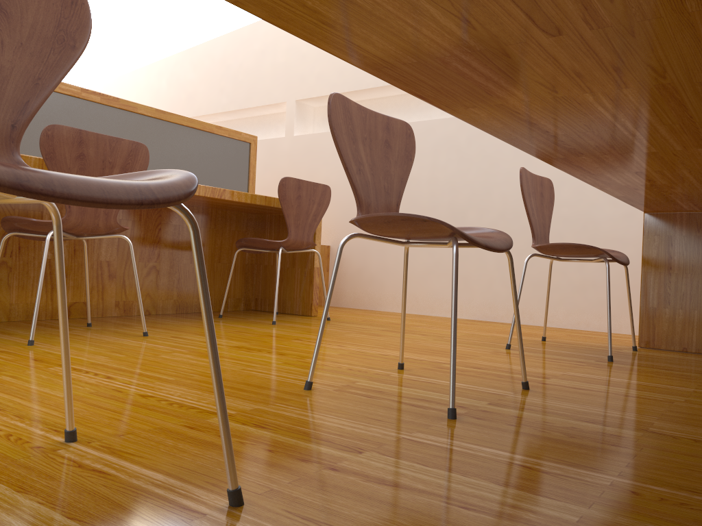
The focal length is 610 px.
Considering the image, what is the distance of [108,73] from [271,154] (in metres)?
2.57

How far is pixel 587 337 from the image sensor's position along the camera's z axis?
2.80 metres

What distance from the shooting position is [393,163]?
5.27 ft

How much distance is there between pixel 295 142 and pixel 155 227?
5.51ft

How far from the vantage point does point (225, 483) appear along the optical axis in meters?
0.78

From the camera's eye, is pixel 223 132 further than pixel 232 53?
No

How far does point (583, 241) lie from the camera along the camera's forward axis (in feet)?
10.5

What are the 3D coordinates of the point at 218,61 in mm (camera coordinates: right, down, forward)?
(-1071, -1625, 4909)

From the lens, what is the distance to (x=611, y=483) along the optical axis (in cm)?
84

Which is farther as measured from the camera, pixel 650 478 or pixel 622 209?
pixel 622 209

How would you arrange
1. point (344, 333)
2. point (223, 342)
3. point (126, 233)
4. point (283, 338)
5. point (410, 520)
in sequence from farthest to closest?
1. point (126, 233)
2. point (344, 333)
3. point (283, 338)
4. point (223, 342)
5. point (410, 520)

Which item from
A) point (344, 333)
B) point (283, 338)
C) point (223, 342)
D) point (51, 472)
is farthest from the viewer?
point (344, 333)

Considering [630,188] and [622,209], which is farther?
[622,209]

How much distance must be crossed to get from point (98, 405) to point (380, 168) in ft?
2.81

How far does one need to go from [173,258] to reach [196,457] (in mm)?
2325

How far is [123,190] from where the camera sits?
599 mm

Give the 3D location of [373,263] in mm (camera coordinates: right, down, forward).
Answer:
(150, 2, 3974)

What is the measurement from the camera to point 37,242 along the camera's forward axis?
252 centimetres

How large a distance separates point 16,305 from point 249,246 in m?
1.05

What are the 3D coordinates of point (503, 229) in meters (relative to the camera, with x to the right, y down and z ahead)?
(0.87, -0.19, 3.46)

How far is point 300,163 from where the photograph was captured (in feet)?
14.3

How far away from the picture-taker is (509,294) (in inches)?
135

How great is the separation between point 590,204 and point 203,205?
201cm
